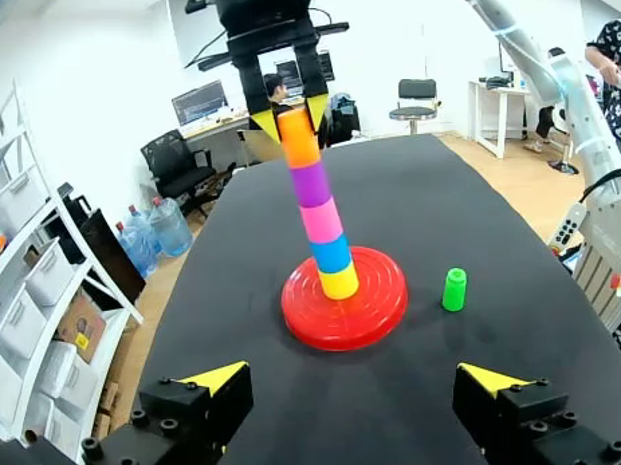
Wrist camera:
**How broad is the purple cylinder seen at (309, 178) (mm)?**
33 millimetres.

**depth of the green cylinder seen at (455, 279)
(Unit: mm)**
316 millimetres.

